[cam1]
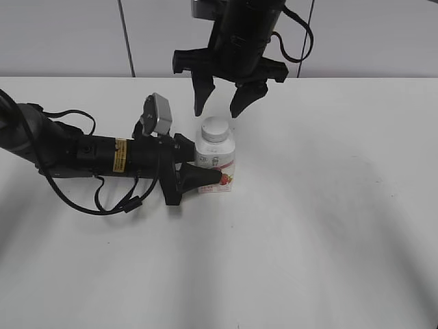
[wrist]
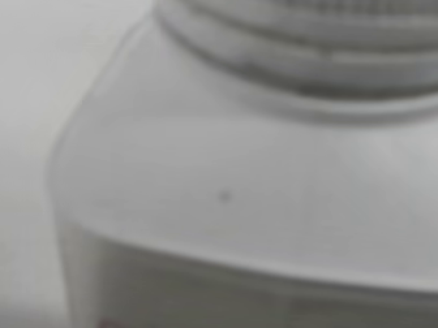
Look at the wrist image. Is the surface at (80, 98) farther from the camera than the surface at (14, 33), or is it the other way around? surface at (14, 33)
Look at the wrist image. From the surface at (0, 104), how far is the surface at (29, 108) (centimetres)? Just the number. 1.2
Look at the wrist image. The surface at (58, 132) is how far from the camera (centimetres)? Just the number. 24.6
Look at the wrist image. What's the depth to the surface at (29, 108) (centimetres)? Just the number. 26.0
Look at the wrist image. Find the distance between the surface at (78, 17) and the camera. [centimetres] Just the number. 33.1
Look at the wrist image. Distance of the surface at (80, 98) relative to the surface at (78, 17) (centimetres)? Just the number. 8.1
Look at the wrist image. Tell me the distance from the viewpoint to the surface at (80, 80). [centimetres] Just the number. 27.9
